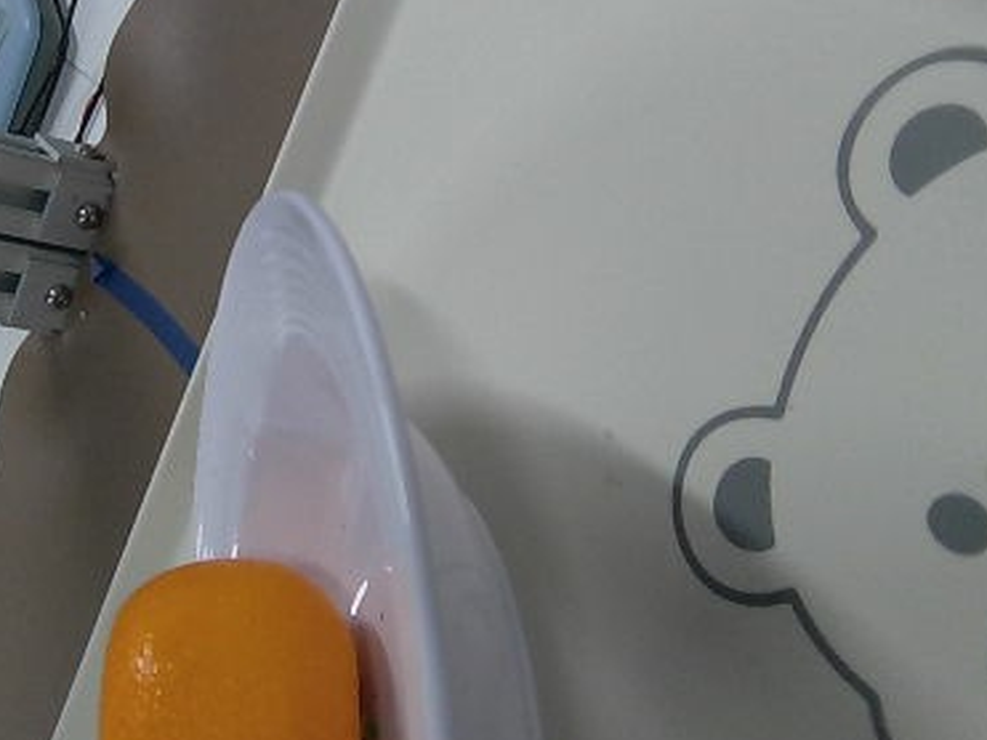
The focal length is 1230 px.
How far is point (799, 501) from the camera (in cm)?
21.9
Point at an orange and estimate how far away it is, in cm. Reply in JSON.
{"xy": [232, 682], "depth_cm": 20.2}
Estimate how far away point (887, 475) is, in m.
0.207
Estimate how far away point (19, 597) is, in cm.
46.2
